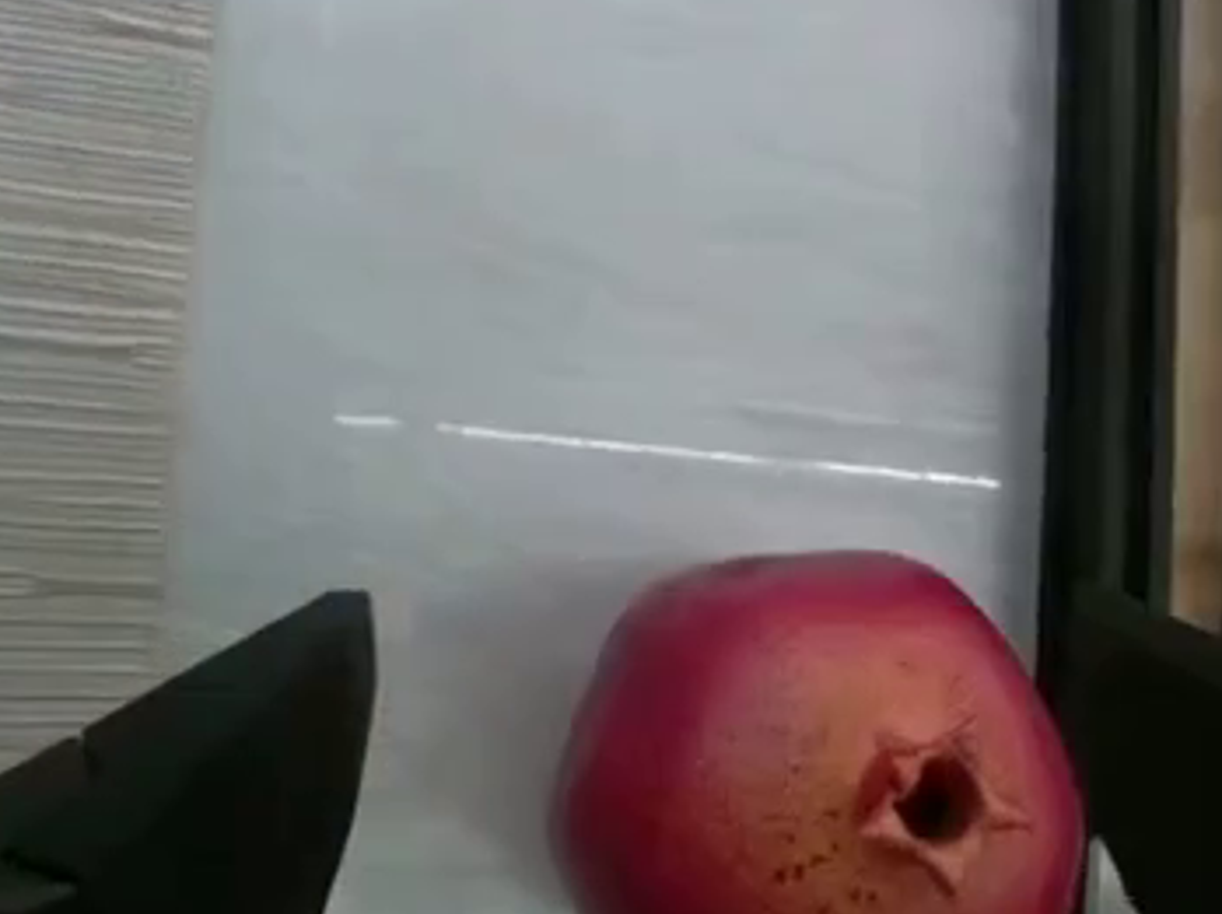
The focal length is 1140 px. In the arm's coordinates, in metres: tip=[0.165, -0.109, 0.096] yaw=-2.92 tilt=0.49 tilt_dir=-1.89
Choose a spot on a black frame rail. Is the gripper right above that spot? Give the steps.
Black frame rail: pixel (1115, 362)
Going straight down, the gripper lands at: (530, 594)
Error right in the picture ≈ 0.130 m
Error up in the picture ≈ 0.051 m
Picture right, in the arm's axes = (cos(yaw), sin(yaw)) = (cos(-2.92), sin(-2.92)) = (-0.976, -0.220)
Picture up, in the arm's axes = (-sin(yaw), cos(yaw)) = (0.220, -0.976)
Move = error right * picture right + error up * picture up = 0.130 * (-0.976, -0.220) + 0.051 * (0.220, -0.976) = (-0.116, -0.078) m
Target = tip + move = (0.165, -0.109) + (-0.116, -0.078) = (0.049, -0.187) m
Distance to move = sqrt((-0.116)^2 + (-0.078)^2) = 0.140 m
Lined up (within 0.02 m)? 0.140 >= 0.02, so no
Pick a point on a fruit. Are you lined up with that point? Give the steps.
Fruit: pixel (817, 817)
Going straight down, the gripper lands at: (530, 594)
Error right in the picture ≈ 0.027 m
Error up in the picture ≈ -0.027 m
Picture right, in the arm's axes = (cos(yaw), sin(yaw)) = (cos(-2.92), sin(-2.92)) = (-0.976, -0.220)
Picture up, in the arm's axes = (-sin(yaw), cos(yaw)) = (0.220, -0.976)
Move = error right * picture right + error up * picture up = 0.027 * (-0.976, -0.220) + (-0.027) * (0.220, -0.976) = (-0.032, 0.020) m
Target = tip + move = (0.165, -0.109) + (-0.032, 0.020) = (0.133, -0.089) m
Distance to move = sqrt((-0.032)^2 + 0.020^2) = 0.038 m
Lined up (within 0.02 m)? 0.038 >= 0.02, so no
